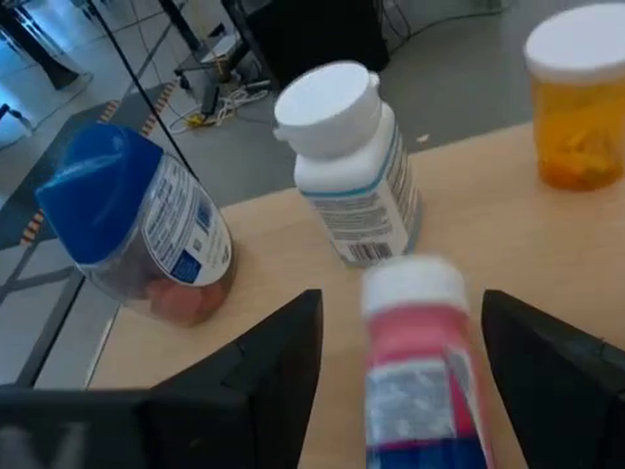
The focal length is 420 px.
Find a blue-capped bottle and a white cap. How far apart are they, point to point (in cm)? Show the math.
Blue-capped bottle: pixel (133, 215), depth: about 17.1 cm
White cap: pixel (593, 43), depth: about 15.2 cm
Gap in the image plane: about 18.8 cm
Depth gap = 17.1 - 15.2 = 1.9 cm
Straight-line distance = sqrt(gap in the image plane^2 + depth gap^2) = sqrt(18.8^2 + 1.9^2) = 18.9 cm
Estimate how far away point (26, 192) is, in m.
2.71
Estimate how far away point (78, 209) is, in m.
0.16
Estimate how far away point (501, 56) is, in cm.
200.4
